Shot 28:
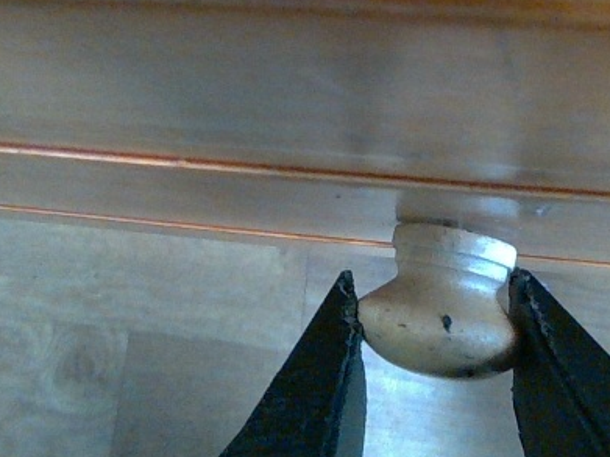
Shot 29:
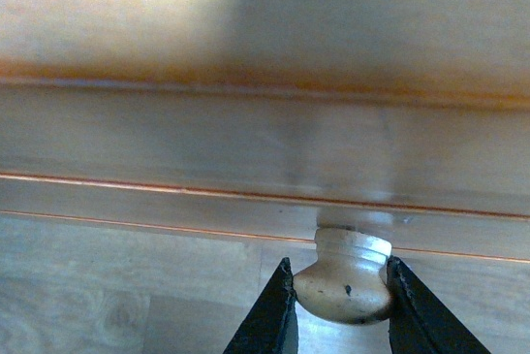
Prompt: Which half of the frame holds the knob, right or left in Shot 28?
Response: right

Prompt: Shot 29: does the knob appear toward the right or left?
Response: right

